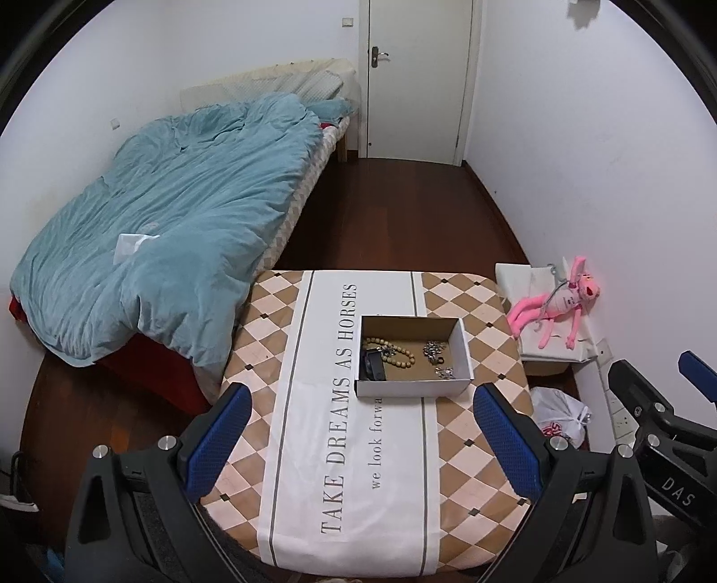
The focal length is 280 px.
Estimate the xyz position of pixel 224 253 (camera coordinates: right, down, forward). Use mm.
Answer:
(-268, -100, 487)

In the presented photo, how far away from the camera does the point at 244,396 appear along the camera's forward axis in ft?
0.341

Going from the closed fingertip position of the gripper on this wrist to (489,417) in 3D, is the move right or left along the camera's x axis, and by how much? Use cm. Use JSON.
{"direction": "right", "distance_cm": 5.1}

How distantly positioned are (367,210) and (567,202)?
3.774 ft

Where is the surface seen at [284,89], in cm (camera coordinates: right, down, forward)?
(-59.0, -165.4, 158.1)

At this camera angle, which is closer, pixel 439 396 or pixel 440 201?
pixel 439 396

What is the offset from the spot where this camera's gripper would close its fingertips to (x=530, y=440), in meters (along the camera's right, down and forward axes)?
(0.056, 0.009, -0.061)

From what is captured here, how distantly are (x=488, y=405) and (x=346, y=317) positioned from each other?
460mm

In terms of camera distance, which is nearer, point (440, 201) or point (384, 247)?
point (384, 247)

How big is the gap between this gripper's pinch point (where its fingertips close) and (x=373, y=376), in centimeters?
29.8

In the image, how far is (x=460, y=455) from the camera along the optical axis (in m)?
0.372

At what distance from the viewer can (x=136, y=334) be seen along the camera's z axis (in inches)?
17.67

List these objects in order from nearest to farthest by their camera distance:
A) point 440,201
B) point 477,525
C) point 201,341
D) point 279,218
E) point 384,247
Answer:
point 477,525, point 201,341, point 279,218, point 384,247, point 440,201

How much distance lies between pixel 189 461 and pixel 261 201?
0.696 metres

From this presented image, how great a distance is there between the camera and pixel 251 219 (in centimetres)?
59.3

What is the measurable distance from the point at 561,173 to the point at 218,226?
129.0cm

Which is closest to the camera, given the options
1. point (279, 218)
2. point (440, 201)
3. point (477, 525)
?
point (477, 525)

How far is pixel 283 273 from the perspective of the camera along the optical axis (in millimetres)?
626

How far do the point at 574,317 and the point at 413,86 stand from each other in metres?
2.020

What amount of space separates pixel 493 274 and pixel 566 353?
634mm

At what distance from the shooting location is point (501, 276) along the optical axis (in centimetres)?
98.8

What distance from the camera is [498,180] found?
1.521 m

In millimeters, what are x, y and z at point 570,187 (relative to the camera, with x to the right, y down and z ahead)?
(865, -482, 811)

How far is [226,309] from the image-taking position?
0.469 metres

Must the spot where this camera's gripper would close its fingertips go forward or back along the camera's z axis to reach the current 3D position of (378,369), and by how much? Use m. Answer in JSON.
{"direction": "forward", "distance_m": 0.290}

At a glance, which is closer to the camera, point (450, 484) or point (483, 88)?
point (450, 484)

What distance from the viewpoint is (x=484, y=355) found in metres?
0.491
